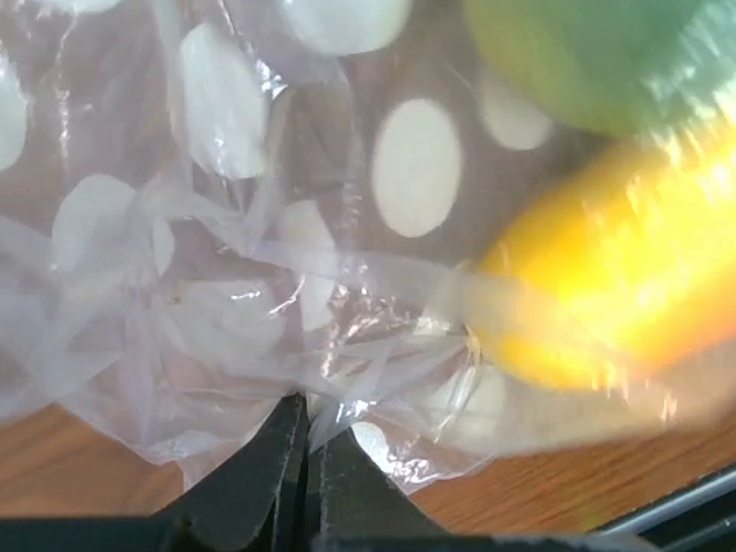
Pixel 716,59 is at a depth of 162 mm.
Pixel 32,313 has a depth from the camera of 180 mm.
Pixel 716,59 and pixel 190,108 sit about 142 mm from each other.
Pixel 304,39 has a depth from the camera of 162 mm.
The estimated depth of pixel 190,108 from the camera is 165 mm.
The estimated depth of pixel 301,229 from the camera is 185 mm.
